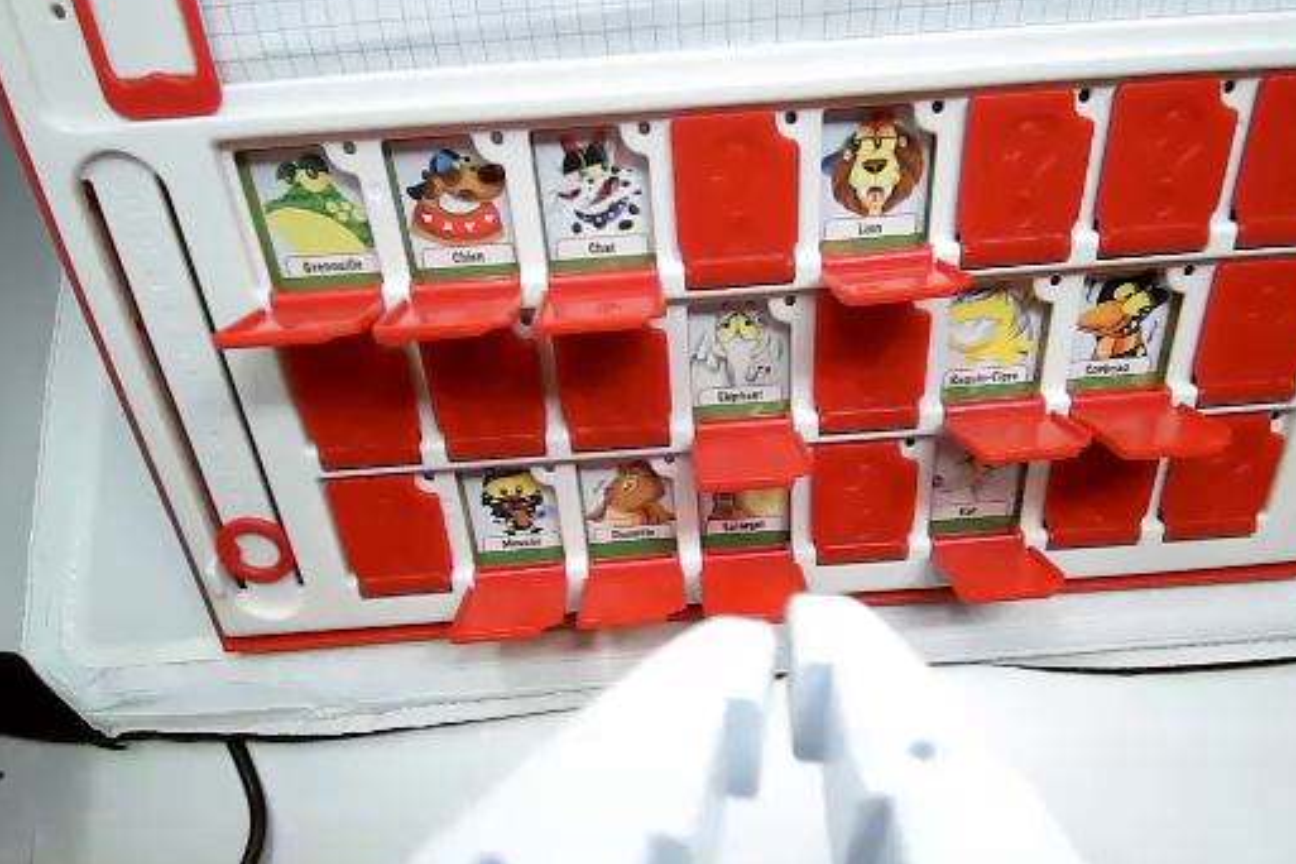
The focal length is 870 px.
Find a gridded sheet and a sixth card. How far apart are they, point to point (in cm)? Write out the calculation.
Gridded sheet: at (786, 6), depth ≈ 18.2 cm
Sixth card: at (973, 488), depth ≈ 24.6 cm
Gap across the image ≈ 11.4 cm
Depth gap = 24.6 - 18.2 = 6.4 cm
Distance = √(gap across the image² + depth gap²) = √(11.4² + 6.4²) = 13.1 cm
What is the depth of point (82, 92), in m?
0.181
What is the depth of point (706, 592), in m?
0.239
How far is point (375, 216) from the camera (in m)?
0.200
